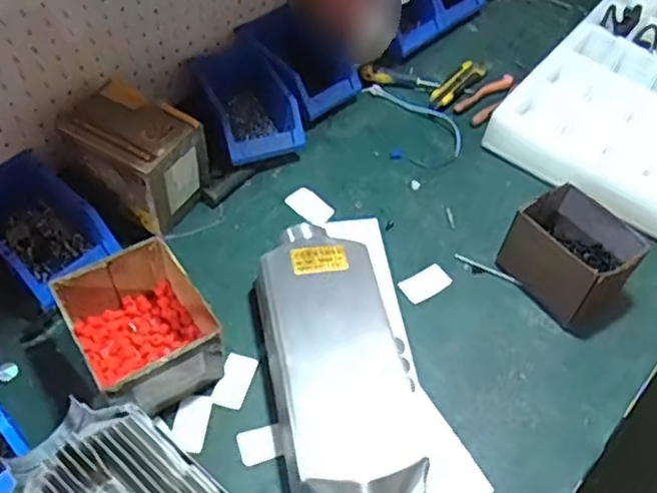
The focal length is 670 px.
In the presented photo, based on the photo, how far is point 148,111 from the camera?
0.824 metres

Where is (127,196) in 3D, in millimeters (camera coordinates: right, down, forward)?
(-253, -62, 849)

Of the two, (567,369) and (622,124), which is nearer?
(567,369)

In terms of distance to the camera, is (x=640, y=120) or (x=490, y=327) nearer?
(x=490, y=327)

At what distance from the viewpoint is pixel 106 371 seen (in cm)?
73.7

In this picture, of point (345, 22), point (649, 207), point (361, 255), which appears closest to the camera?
point (361, 255)

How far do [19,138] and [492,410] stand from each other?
65.3 centimetres

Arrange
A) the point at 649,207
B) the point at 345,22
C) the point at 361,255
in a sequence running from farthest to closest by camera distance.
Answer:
the point at 345,22 > the point at 649,207 > the point at 361,255

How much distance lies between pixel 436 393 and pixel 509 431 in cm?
9.0

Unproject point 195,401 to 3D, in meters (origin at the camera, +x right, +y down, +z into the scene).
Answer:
(-0.148, 0.173, 0.751)

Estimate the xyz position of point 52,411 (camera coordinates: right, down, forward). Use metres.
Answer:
(-0.301, 0.180, 0.735)

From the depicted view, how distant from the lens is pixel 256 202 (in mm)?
930

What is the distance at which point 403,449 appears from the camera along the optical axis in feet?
2.332

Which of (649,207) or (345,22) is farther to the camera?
(345,22)

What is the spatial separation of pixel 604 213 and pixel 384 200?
29.0 cm

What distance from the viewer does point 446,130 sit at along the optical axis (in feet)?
3.397

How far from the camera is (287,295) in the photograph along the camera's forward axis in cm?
75.2

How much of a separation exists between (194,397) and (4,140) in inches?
15.24

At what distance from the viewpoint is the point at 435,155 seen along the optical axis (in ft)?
3.298

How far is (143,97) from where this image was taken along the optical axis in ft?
2.832

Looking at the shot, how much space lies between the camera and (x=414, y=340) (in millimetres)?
815

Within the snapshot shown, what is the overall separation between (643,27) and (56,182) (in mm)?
986

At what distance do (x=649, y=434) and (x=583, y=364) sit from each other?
1.169 meters
